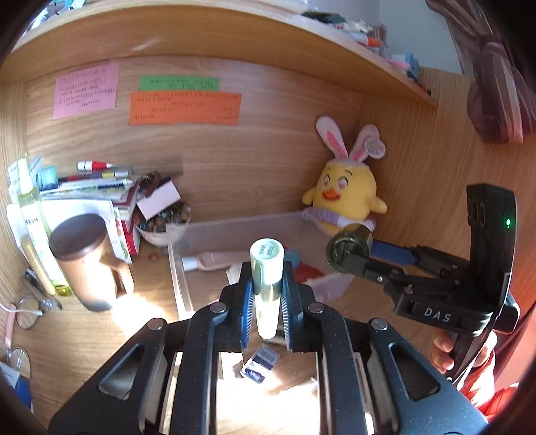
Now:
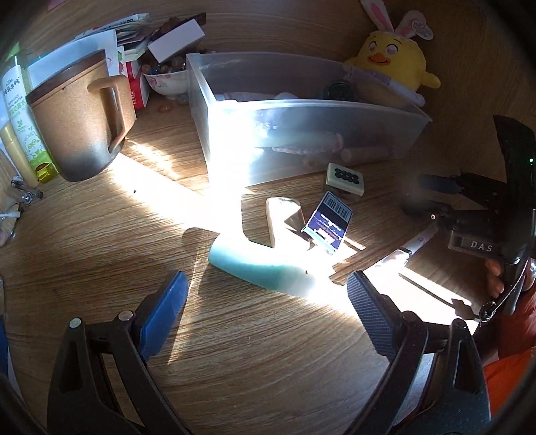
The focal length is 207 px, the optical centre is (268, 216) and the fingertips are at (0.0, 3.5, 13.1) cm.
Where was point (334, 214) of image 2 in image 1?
[264, 362]
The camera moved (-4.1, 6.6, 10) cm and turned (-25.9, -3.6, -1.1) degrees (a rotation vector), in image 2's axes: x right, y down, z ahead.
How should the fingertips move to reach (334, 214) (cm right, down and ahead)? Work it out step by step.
Match in image 1: (264, 362)
Lens distortion: too large to triangulate
Depth by eye ≈ 14.4 cm
Right of the camera ≈ 4.8 cm
Down from the camera ≈ -0.1 cm
Offset = (right, down, depth) − fingertips = (4.8, -0.1, 14.4) − (0.0, 3.5, 13.1) = (4.8, -3.6, 1.3) cm
Between the fingers? no
